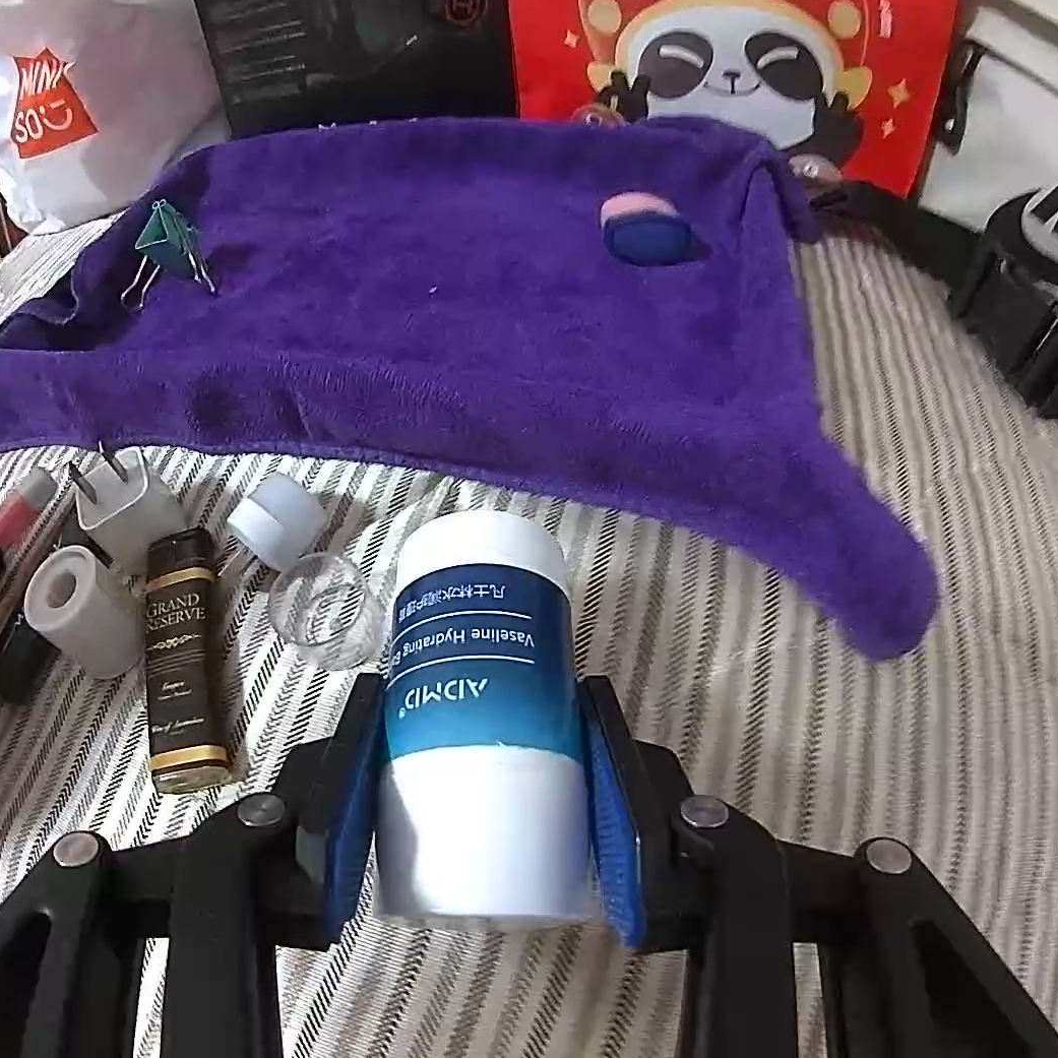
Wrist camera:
Q1. What would you say the width of the blue-and-white Vaseline tube at pixel [483, 785] is?
A1. 31 millimetres

Q2. As seen in the photo, which lies farther from the camera: the purple towel at pixel [421, 299] or the blue-and-white Vaseline tube at pixel [483, 785]?
A2. the purple towel

